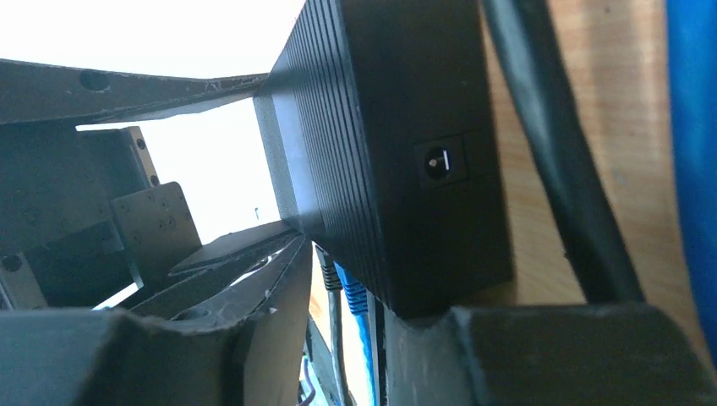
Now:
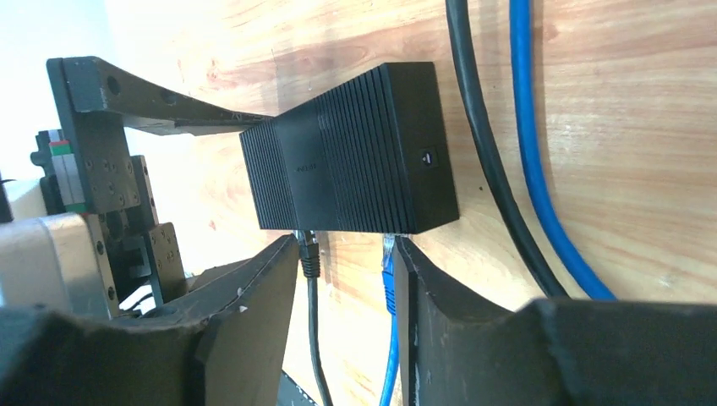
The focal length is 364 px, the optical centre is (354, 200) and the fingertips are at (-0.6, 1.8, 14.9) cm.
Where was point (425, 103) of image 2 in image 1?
[439, 56]
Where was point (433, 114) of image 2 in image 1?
[459, 76]
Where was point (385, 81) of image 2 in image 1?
[335, 18]
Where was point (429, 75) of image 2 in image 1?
[457, 4]
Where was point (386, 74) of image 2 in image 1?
[337, 4]
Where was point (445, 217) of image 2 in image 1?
[474, 280]
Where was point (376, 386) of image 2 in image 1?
out of view
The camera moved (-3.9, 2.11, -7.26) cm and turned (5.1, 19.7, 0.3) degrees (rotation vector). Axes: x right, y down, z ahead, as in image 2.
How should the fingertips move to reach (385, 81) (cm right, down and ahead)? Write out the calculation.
Same point in image 1: (335, 18)
Lens distortion: small
With the camera's turn undone = (335, 18) rotated by (-5.1, -19.7, -0.3) degrees = (204, 45)
Parallax in x = 204 − 385 = -181 px
Pixels from centre = 204 − 354 = -150 px
Depth = (focal length × move right − pixels from centre × move ahead) / parallax = (364 × (-3.9) − (-150) × (-7.26)) / (-181) = (-1419.6 − 1089) / (-181) = -2508.6 / (-181) = 13.9 cm
Right of the camera = (x − centre x) × depth / focal length = (385 − 354) × 13.9 / 364 = 1.2 cm
Down from the camera = (y − centre y) × depth / focal length = (81 − 200) × 13.9 / 364 = -4.5 cm
Offset = (right, down, depth) − fingertips = (1.2, -4.5, 13.9) − (-0.6, 1.8, 14.9) = (1.8, -6.3, -1.0) cm
Would closing now pinch that exact spot? no
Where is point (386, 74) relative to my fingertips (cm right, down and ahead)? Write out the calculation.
Same point in image 1: (337, 4)
Lens distortion: small
With the camera's turn undone = (337, 4) rotated by (-5.1, -19.7, -0.3) degrees = (207, 31)
Parallax in x = 207 − 386 = -179 px
Pixels from centre = 207 − 354 = -147 px
Depth = (focal length × move right − pixels from centre × move ahead) / parallax = (364 × (-3.9) − (-147) × (-7.26)) / (-179) = (-1419.6 − 1067.22) / (-179) = -2486.82 / (-179) = 13.9 cm
Right of the camera = (x − centre x) × depth / focal length = (386 − 354) × 13.9 / 364 = 1.2 cm
Down from the camera = (y − centre y) × depth / focal length = (74 − 200) × 13.9 / 364 = -4.8 cm
Offset = (right, down, depth) − fingertips = (1.2, -4.8, 13.9) − (-0.6, 1.8, 14.9) = (1.8, -6.6, -1.0) cm
Would closing now pinch that exact spot? no
